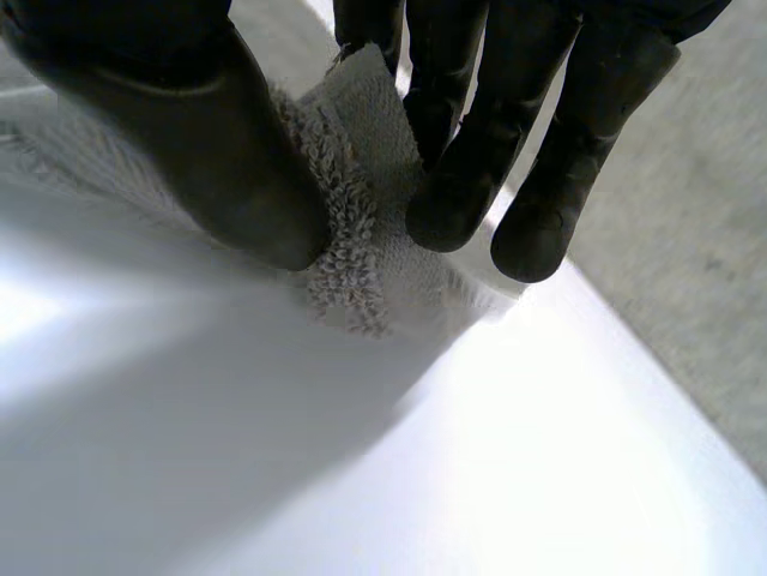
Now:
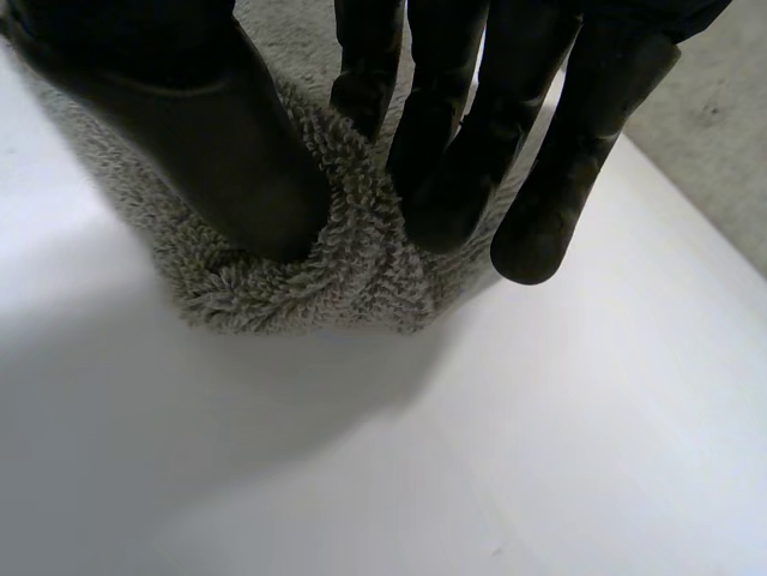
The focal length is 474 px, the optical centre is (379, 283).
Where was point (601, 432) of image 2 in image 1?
[405, 466]
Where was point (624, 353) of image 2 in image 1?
[451, 379]
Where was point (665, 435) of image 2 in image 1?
[485, 468]
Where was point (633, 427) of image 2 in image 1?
[447, 460]
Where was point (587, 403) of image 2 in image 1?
[394, 434]
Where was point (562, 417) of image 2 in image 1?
[359, 449]
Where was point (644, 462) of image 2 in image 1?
[454, 499]
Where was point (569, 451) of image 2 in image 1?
[361, 489]
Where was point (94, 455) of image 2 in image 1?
out of view
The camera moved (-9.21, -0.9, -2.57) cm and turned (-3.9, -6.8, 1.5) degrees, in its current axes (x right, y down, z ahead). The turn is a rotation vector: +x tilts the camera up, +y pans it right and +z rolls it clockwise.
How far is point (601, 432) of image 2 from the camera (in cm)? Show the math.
Match in image 1: (405, 466)
Lens distortion: small
Corrected for the turn = (405, 466) rotated by (3.9, 6.8, -1.5) degrees = (465, 431)
Parallax in x = 465 - 601 = -136 px
Pixels from centre = 465 - 379 = 86 px
Depth = (focal length * move right - pixels from centre * move ahead) / parallax = (474 * (-9.21) - 86 * (-2.57)) / (-136) = (-4365.54 - (-221.02)) / (-136) = -4144.52 / (-136) = 30.5 cm
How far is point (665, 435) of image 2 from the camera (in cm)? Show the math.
Match in image 1: (485, 468)
Lens distortion: small
Corrected for the turn = (485, 468) rotated by (3.9, 6.8, -1.5) degrees = (547, 434)
Parallax in x = 547 - 665 = -118 px
Pixels from centre = 547 - 379 = 168 px
Depth = (focal length * move right - pixels from centre * move ahead) / parallax = (474 * (-9.21) - 168 * (-2.57)) / (-118) = (-4365.54 - (-431.76)) / (-118) = -3933.78 / (-118) = 33.3 cm
